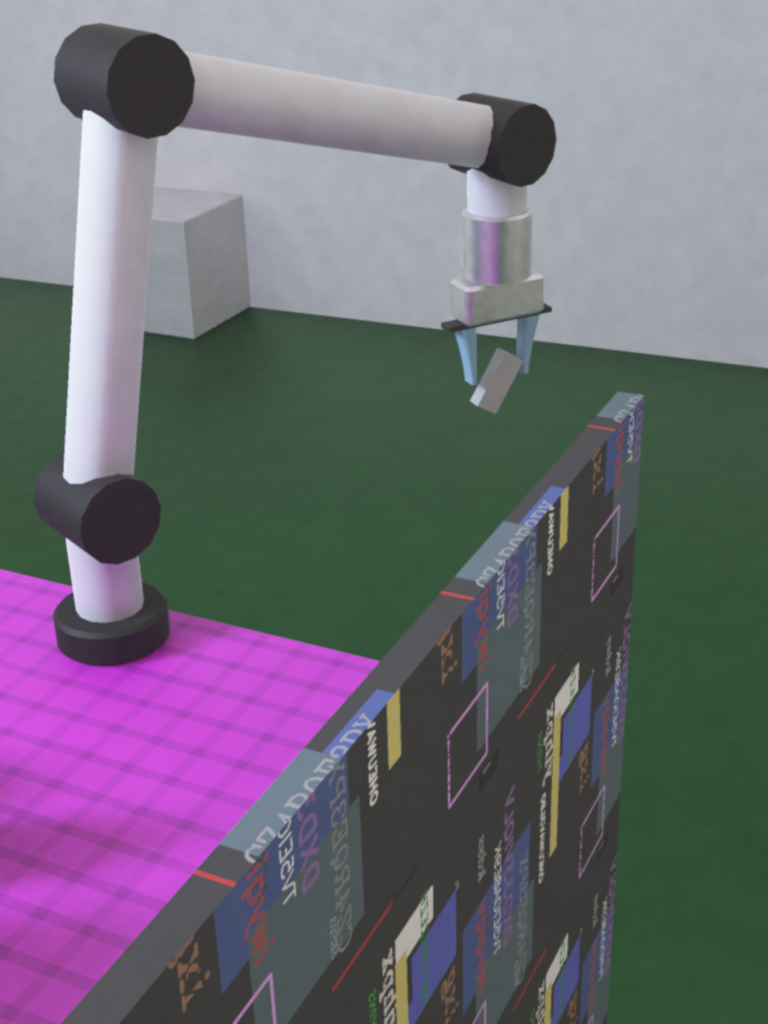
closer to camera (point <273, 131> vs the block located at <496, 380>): Point <273, 131>.
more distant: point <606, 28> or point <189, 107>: Point <606, 28>.
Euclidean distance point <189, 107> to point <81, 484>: 1 foot.
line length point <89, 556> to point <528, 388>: 8 feet.
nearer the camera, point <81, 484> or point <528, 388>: Point <81, 484>.
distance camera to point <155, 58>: 4 feet.
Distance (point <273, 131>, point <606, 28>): 8 feet.
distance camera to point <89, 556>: 4 feet.
